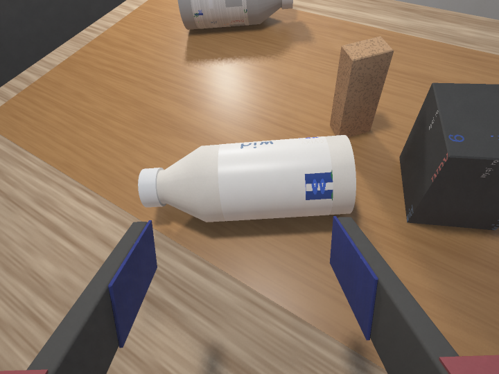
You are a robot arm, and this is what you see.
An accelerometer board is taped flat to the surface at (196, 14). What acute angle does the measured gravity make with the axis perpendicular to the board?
~89 deg
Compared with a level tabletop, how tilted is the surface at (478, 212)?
~90 deg
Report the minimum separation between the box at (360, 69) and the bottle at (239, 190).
~31 mm
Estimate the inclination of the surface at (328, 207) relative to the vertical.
~5 deg
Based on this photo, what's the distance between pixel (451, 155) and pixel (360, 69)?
~94 mm
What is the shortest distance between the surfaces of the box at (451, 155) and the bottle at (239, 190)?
~44 mm
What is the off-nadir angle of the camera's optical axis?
~35 deg
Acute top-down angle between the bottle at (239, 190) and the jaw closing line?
~1 deg
